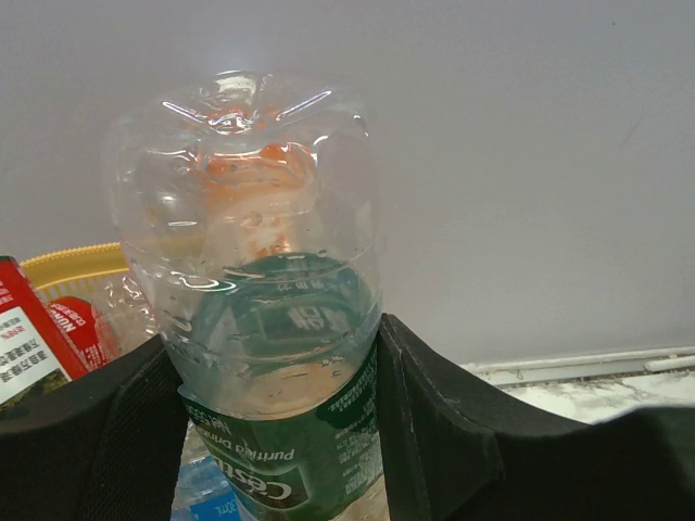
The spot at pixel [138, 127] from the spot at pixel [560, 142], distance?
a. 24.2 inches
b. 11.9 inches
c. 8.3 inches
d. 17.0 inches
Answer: b
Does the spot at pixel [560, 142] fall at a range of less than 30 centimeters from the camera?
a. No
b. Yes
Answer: a
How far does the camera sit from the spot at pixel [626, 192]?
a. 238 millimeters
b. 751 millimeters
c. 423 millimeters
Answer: c
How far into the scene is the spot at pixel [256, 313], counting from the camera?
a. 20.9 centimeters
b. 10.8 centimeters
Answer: b
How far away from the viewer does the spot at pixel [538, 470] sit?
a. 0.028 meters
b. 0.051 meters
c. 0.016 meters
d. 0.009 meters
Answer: b
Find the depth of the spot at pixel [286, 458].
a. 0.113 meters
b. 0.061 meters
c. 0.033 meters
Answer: a
